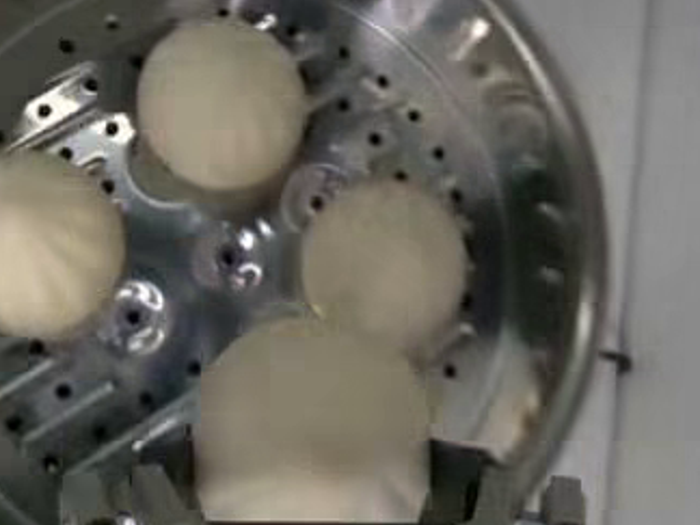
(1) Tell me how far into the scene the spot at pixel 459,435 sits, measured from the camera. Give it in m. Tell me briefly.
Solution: Depth: 0.339 m.
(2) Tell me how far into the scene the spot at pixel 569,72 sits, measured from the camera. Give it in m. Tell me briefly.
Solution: Depth: 0.573 m.
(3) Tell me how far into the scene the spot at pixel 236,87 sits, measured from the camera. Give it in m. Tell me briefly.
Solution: Depth: 0.304 m.
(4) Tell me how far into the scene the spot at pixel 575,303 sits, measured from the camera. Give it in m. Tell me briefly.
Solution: Depth: 0.288 m.
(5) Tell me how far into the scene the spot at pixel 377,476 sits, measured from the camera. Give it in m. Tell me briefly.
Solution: Depth: 0.210 m.
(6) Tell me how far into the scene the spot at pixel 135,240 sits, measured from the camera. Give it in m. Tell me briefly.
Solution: Depth: 0.320 m.
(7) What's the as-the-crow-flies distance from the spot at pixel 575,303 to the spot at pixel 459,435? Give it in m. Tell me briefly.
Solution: About 0.091 m.
